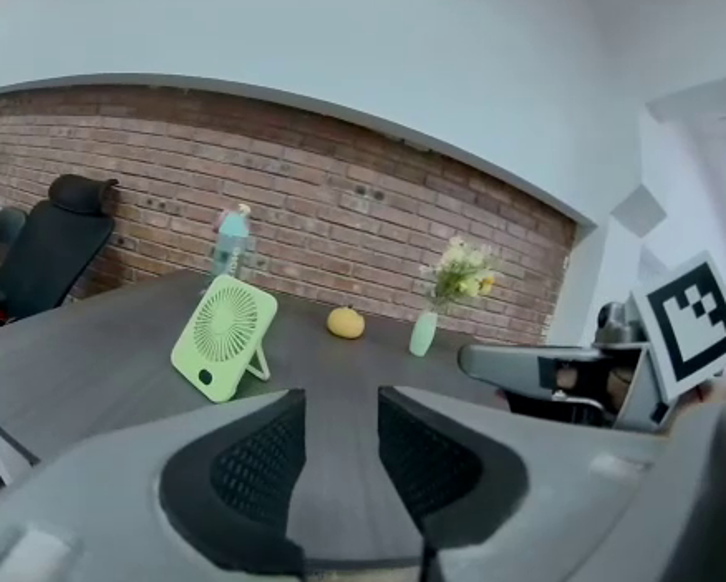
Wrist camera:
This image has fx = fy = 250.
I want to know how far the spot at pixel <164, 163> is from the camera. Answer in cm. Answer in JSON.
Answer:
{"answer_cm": 72.2}
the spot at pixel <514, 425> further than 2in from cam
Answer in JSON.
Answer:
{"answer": true}
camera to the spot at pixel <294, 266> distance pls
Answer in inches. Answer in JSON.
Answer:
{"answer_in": 35.3}
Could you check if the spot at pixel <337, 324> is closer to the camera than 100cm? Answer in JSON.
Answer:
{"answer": true}
